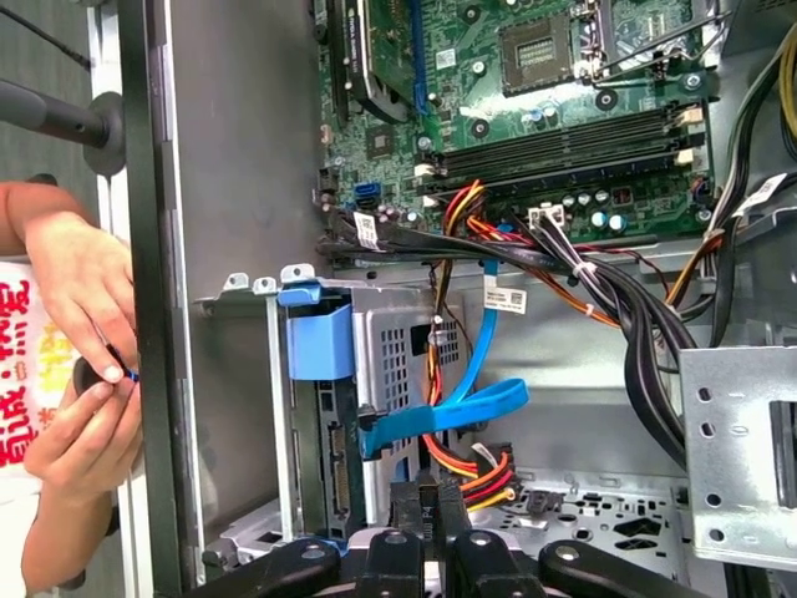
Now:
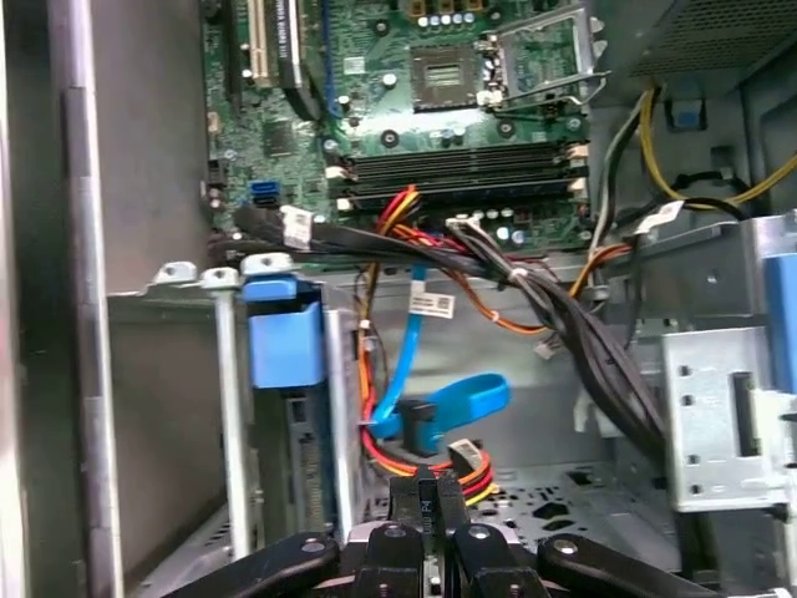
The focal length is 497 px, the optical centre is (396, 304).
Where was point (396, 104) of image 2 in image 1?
[487, 91]
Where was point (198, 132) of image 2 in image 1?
[315, 144]
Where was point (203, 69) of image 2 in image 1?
[319, 86]
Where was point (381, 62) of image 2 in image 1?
[471, 50]
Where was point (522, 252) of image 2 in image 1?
[625, 238]
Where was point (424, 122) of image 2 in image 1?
[514, 106]
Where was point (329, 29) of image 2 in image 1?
[421, 27]
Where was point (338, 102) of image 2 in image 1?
[427, 100]
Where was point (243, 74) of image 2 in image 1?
[346, 86]
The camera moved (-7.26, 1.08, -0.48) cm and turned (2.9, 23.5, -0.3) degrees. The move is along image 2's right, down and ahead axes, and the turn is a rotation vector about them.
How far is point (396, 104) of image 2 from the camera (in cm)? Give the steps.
In image 1: (487, 91)
Lens distortion: small
With the camera's turn undone = (487, 91) rotated by (-2.9, -23.5, 0.3) degrees = (281, 118)
Parallax in x = 281 - 396 = -115 px
Pixels from centre = 281 - 396 = -115 px
Depth = (focal length * move right - pixels from centre * move ahead) / parallax = (497 * (-7.26) - (-115) * (-0.48)) / (-115) = (-3608.22 - 55.2) / (-115) = -3663.42 / (-115) = 31.9 cm
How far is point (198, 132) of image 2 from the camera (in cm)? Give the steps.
In image 1: (315, 144)
Lens distortion: small
With the camera's turn undone = (315, 144) rotated by (-2.9, -23.5, 0.3) degrees = (81, 146)
Parallax in x = 81 - 198 = -117 px
Pixels from centre = 81 - 396 = -315 px
Depth = (focal length * move right - pixels from centre * move ahead) / parallax = (497 * (-7.26) - (-315) * (-0.48)) / (-117) = (-3608.22 - 151.2) / (-117) = -3759.42 / (-117) = 32.1 cm
